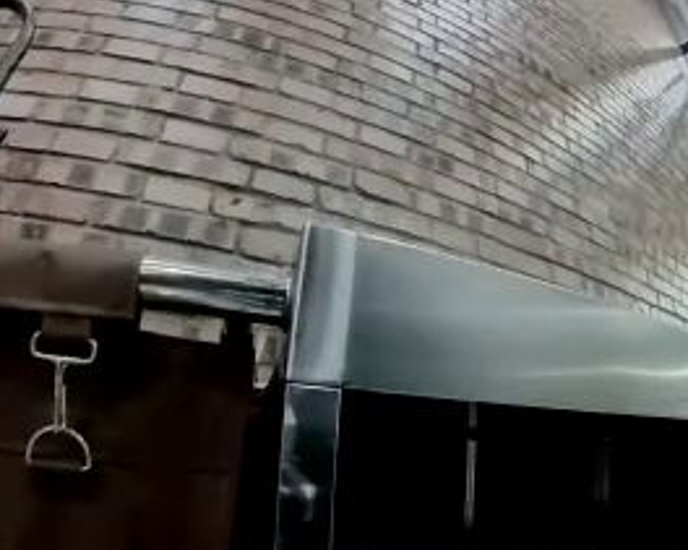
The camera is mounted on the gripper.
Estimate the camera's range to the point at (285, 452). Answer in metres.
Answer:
0.152
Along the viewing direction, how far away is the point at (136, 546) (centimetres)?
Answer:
15.1
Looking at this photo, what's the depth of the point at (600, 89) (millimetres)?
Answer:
1411
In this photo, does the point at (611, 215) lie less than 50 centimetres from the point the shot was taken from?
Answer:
No.
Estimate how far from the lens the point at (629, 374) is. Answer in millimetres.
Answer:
219
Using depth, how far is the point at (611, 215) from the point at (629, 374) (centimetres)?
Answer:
116.8
